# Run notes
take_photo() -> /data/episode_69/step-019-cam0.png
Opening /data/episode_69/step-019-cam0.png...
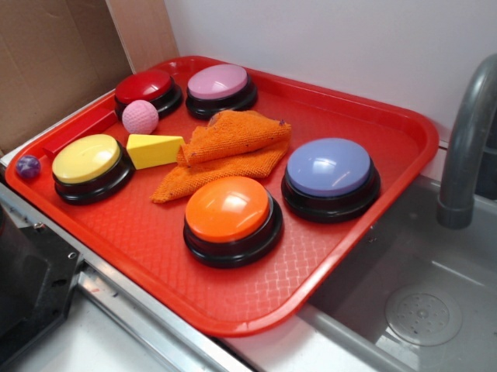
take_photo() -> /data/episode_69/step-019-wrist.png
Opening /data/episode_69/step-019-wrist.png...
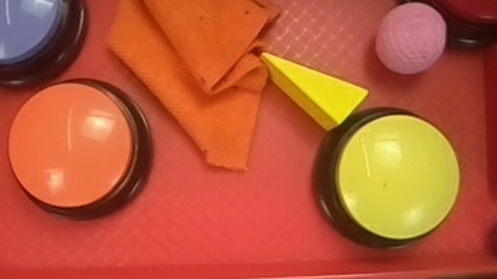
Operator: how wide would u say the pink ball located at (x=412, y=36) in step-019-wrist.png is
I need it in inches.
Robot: 1.5 in
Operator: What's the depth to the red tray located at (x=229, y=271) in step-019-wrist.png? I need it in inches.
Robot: 11.6 in
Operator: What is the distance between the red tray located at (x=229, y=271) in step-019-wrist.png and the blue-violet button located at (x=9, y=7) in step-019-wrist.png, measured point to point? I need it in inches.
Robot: 8.1 in
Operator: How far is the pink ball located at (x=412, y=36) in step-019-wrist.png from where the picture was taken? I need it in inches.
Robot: 10.7 in
